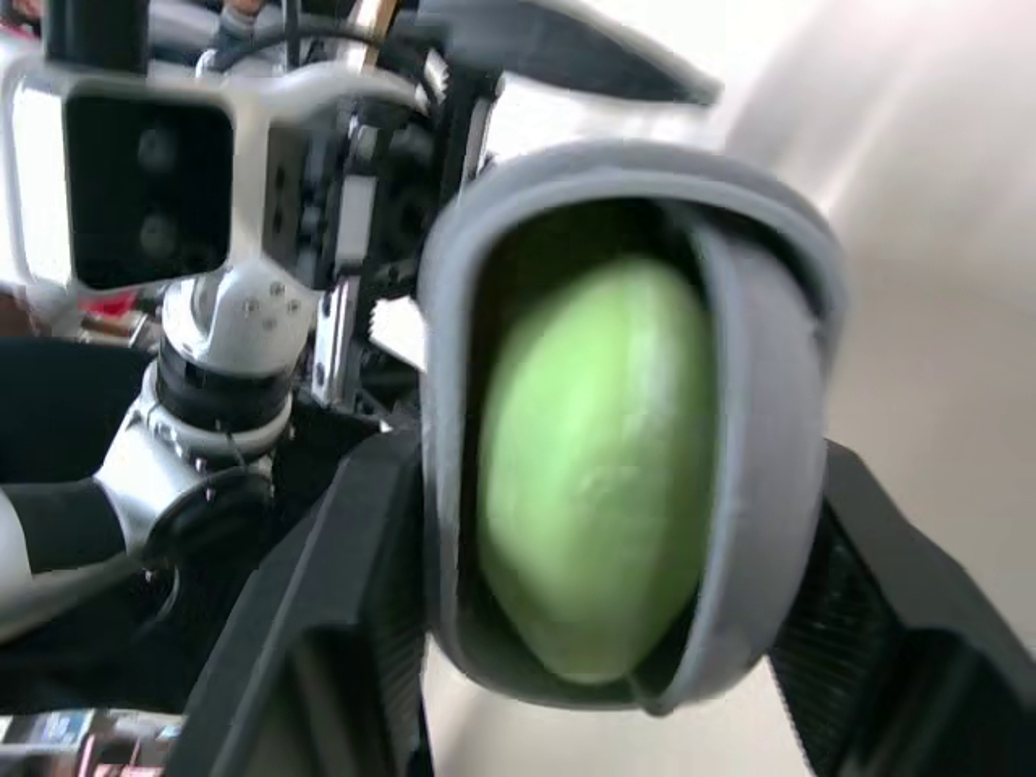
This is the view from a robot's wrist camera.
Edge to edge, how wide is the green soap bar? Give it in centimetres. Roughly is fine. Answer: 2 cm
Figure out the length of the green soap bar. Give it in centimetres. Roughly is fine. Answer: 5 cm
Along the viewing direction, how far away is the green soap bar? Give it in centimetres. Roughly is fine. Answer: 6 cm
